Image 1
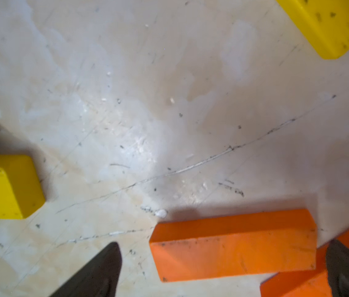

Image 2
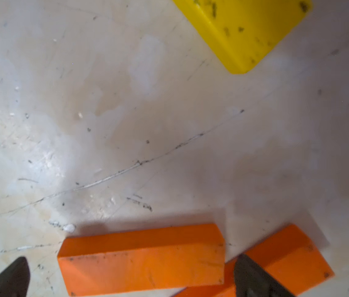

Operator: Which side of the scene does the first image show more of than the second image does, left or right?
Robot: Left.
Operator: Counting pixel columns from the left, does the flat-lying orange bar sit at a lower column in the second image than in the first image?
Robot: Yes.
